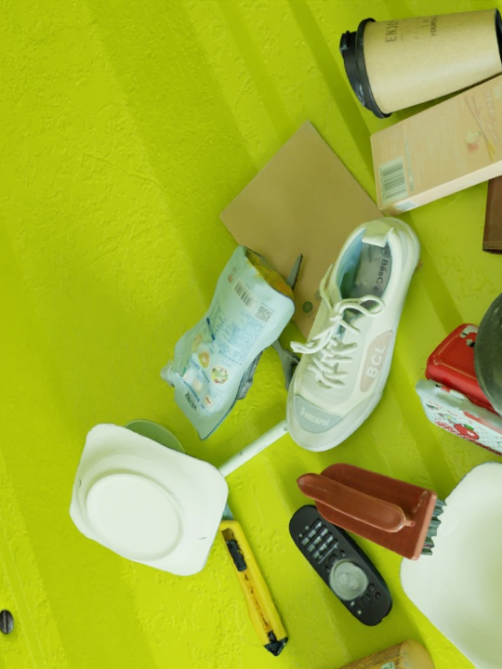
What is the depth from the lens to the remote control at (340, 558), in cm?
84.4
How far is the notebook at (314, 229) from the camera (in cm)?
88.3
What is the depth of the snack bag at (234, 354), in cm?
90.0
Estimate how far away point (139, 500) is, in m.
0.877
